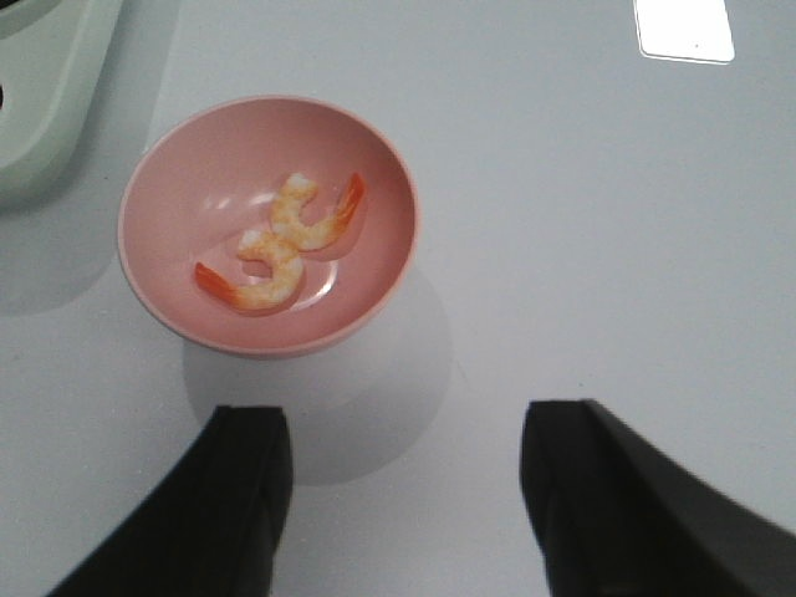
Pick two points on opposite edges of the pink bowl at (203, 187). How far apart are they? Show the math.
True span ≈ 13.1 cm
Opposite edges: (122, 205), (413, 246)
Span in pixels = √((413 - 122)² + (246 - 205)²) = 294 px
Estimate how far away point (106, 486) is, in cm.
28.3
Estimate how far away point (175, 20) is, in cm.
40.0
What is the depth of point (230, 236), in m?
0.32
